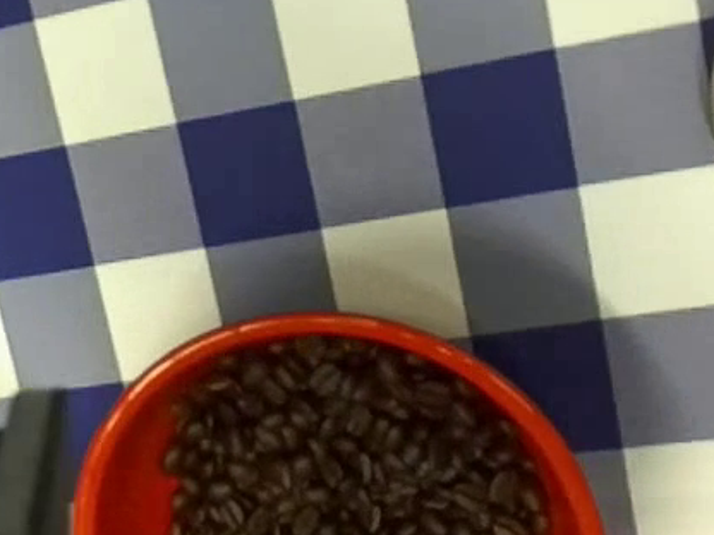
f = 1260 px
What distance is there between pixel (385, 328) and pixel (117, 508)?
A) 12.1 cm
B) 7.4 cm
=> A
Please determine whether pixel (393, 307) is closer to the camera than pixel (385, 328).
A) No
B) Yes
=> A
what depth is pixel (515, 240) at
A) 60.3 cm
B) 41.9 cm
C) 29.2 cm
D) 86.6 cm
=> B
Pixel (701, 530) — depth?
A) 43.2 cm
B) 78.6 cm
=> A
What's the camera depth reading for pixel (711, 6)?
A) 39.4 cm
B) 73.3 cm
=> A
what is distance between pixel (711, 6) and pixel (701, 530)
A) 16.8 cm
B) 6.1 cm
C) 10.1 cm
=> A
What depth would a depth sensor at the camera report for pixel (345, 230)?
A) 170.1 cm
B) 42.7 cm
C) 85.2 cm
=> B
